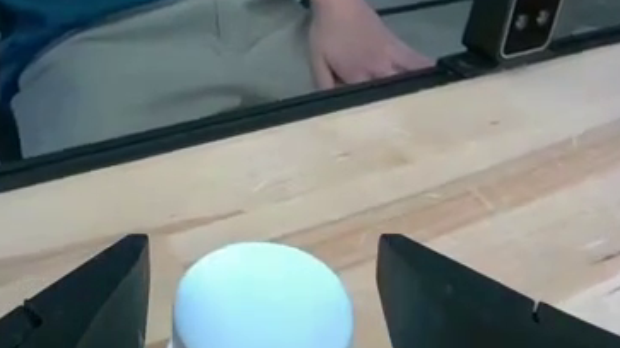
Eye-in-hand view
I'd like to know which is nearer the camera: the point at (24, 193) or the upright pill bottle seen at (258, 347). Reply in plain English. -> The point at (24, 193) and the upright pill bottle seen at (258, 347) differ in depth, and the closer of them is the upright pill bottle seen at (258, 347).
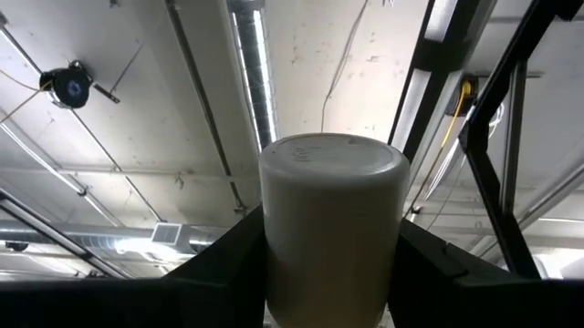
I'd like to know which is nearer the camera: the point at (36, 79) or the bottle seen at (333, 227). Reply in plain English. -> The point at (36, 79) and the bottle seen at (333, 227) differ in depth, and the closer of them is the bottle seen at (333, 227).
